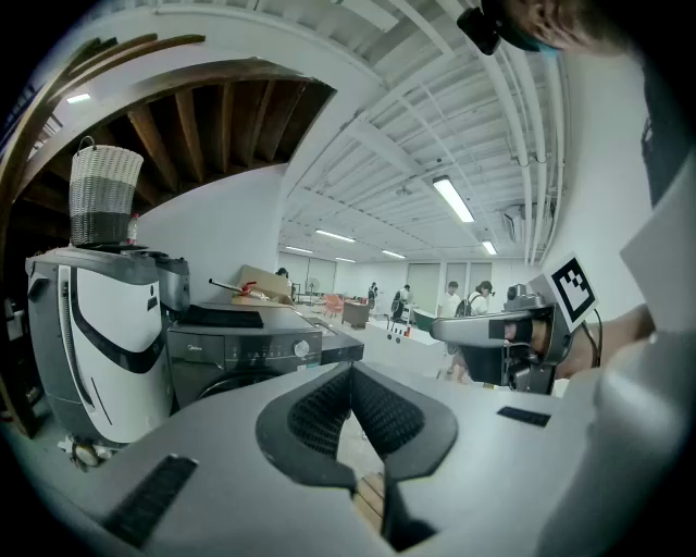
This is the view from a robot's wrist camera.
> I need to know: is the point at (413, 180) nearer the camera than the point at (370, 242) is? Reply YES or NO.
YES
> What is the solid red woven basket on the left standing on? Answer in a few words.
The basket is white and grey, on a robot-like machine.
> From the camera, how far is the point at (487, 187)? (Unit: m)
1.67
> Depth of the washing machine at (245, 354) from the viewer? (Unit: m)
0.50
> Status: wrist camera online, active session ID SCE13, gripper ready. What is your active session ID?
My active session ID is SCE13.
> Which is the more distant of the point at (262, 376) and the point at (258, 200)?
point at (258, 200)
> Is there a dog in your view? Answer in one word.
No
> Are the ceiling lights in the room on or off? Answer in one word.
On
